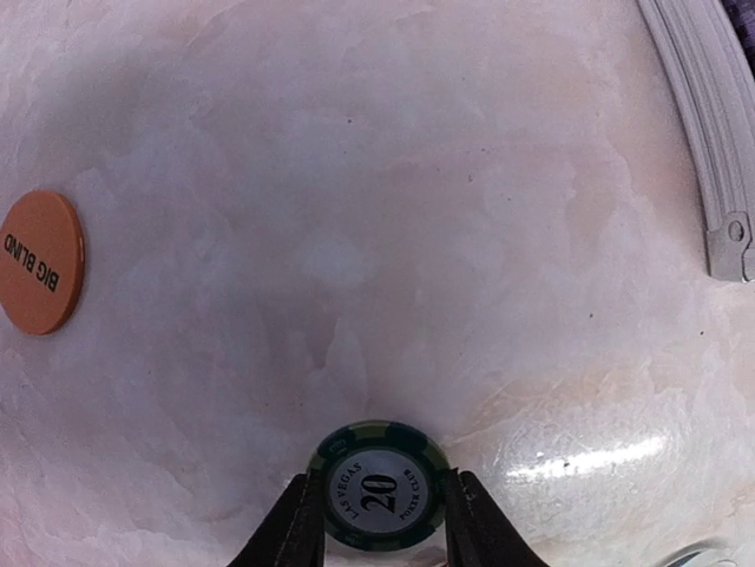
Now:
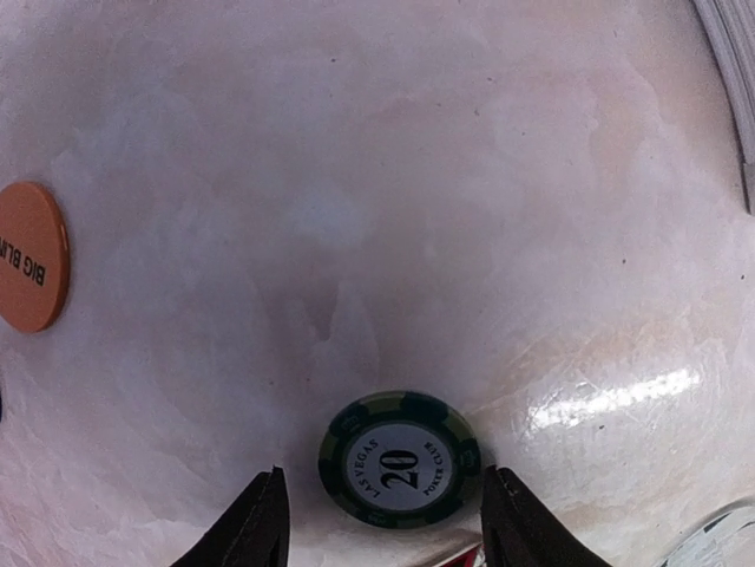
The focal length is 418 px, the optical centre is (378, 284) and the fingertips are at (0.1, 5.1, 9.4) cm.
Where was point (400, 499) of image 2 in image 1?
[377, 521]
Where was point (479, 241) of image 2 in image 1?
[463, 291]
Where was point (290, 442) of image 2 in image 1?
[278, 461]
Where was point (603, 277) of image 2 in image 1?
[572, 328]
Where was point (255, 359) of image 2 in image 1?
[253, 381]
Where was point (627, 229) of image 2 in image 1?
[595, 287]
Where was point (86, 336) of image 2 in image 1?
[91, 344]
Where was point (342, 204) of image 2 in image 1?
[346, 249]
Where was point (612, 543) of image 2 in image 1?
out of view
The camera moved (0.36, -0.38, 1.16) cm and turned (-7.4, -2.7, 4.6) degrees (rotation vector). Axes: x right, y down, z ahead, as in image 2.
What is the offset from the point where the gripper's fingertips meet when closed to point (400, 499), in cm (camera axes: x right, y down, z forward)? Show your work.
Match in image 1: (377, 521)
Lens distortion: too large to triangulate
Depth ≈ 9.6 cm
Right of the camera ≈ 0.6 cm
Down from the camera ≈ 5.4 cm
From the fingertips = (right, down, depth) - fingertips = (0.6, 5.4, 9.6) - (0.1, 5.1, 9.4) = (0.5, 0.3, 0.2) cm
If I closed now, would that point be between the fingertips? yes
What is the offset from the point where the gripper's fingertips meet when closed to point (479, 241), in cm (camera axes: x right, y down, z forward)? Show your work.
Match in image 1: (463, 291)
Lens distortion: too large to triangulate
Depth ≈ 8.8 cm
Right of the camera = (x - centre x) * depth / focal length = (479 - 378) * 8.8 / 418 = 2.1 cm
Down from the camera = (y - centre y) * depth / focal length = (241 - 284) * 8.8 / 418 = -0.9 cm
From the fingertips = (right, down, depth) - fingertips = (2.1, -0.9, 8.8) - (0.1, 5.1, 9.4) = (2.0, -6.0, -0.6) cm
If I closed now, would that point be between the fingertips? no
